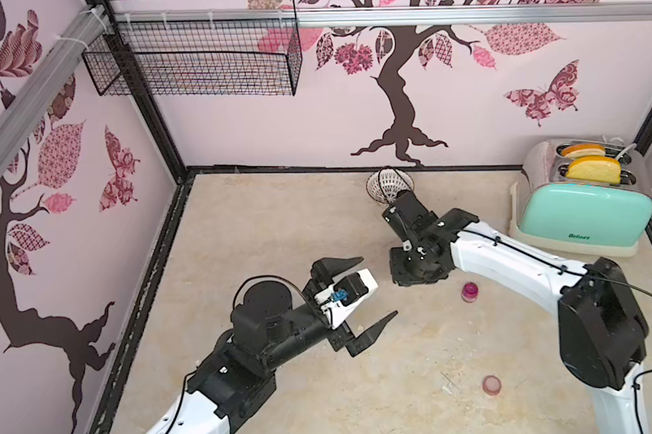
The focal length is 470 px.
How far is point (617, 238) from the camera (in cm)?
102.1
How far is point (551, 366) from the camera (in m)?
0.904
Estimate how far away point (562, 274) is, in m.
0.558
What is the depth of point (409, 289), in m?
1.010
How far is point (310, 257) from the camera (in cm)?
106.9
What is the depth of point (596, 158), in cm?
96.9
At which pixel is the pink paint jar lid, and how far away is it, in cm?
(492, 384), 87.6 cm
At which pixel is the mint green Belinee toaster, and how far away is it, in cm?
(592, 195), 95.3 cm
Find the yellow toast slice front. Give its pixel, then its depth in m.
(596, 169), 0.955 m
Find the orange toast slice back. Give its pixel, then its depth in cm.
(577, 149), 97.8 cm
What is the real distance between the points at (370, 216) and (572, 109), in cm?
55.3
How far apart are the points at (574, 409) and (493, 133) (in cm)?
67.0
